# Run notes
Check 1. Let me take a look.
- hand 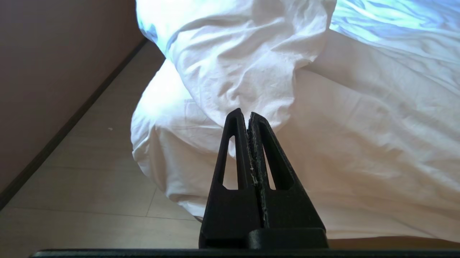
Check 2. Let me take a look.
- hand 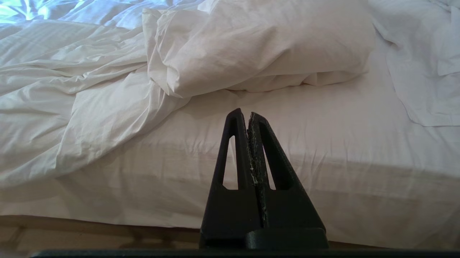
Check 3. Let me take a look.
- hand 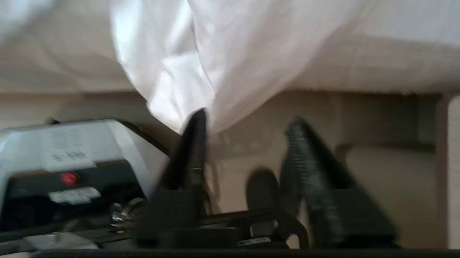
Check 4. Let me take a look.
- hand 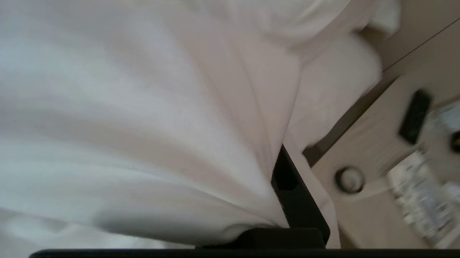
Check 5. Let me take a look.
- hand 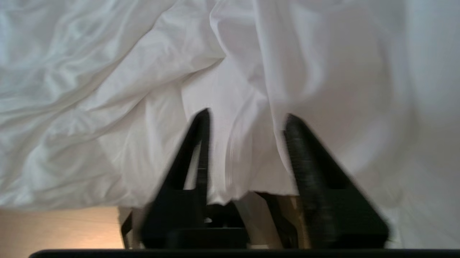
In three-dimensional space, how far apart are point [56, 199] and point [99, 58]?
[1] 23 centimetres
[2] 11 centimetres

[1] 23 centimetres

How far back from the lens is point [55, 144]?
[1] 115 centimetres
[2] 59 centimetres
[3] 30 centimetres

[3] 30 centimetres

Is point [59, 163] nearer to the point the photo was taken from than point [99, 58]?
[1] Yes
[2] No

[2] No

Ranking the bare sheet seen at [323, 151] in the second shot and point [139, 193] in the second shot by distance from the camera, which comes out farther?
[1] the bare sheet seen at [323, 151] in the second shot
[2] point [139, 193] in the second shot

[2] point [139, 193] in the second shot

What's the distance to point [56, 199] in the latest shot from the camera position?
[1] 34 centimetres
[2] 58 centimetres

[1] 34 centimetres

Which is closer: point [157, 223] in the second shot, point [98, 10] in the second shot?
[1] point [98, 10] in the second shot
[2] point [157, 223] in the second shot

[2] point [157, 223] in the second shot

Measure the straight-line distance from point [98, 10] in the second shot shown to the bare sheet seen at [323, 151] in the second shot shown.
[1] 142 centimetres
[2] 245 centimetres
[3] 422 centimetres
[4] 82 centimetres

[4] 82 centimetres

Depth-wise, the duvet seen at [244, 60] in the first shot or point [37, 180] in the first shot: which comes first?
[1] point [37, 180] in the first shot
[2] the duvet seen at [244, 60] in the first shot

[2] the duvet seen at [244, 60] in the first shot

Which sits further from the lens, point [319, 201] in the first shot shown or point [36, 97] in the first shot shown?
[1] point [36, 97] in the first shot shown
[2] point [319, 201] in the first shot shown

[1] point [36, 97] in the first shot shown

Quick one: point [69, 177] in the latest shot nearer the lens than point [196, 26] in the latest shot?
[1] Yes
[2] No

[2] No

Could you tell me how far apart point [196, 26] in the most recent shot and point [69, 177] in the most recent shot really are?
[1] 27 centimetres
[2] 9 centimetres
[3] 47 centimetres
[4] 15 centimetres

[1] 27 centimetres

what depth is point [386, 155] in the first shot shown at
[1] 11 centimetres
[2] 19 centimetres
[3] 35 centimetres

[3] 35 centimetres

